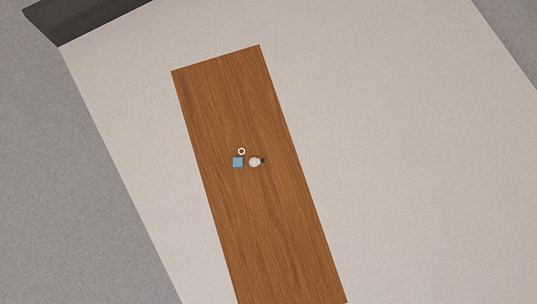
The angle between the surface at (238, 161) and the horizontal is 1°.
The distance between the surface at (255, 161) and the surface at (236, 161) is 43 mm.
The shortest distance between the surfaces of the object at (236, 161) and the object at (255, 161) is 14 mm.
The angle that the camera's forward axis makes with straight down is 13°.
